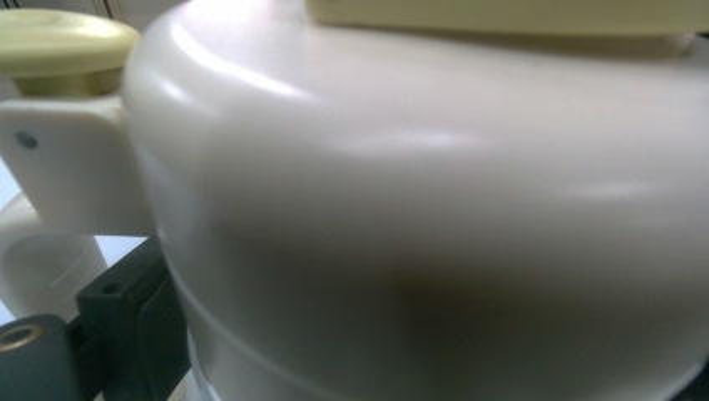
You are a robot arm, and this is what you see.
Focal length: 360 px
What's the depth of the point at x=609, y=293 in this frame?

0.050 meters

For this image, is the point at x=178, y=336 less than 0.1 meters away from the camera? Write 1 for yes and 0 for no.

1

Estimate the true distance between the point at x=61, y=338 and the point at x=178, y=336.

0.019 meters

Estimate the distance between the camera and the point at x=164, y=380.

0.070 meters

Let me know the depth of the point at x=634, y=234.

0.049 meters

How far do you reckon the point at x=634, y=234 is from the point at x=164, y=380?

0.084 meters

